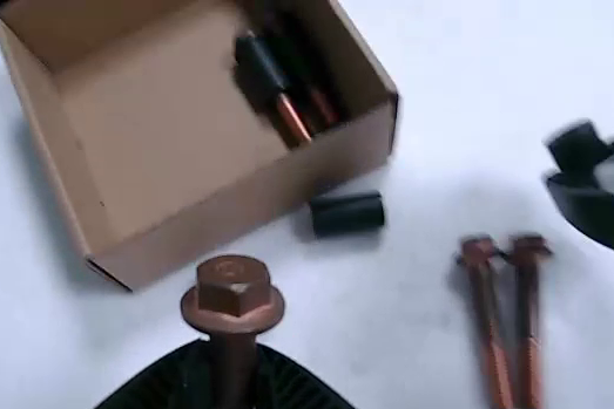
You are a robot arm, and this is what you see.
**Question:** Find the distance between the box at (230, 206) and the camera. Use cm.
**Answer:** approximately 26.1 centimeters

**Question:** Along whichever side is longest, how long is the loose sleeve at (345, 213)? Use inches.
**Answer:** approximately 1.4 inches

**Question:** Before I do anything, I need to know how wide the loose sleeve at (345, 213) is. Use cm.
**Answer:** approximately 1.9 centimeters

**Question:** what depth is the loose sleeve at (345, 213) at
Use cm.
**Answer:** approximately 26.4 centimeters

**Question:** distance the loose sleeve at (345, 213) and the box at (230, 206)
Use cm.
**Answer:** approximately 5.7 centimeters

